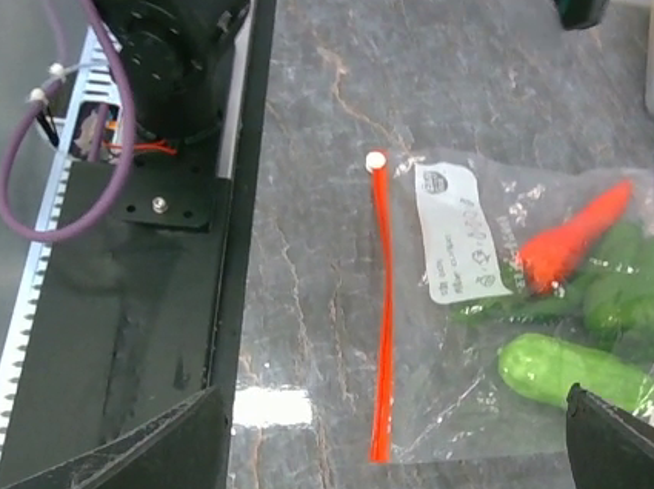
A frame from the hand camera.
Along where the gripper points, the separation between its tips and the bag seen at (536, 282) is 23.8 cm.
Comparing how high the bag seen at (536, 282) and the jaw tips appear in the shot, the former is higher.
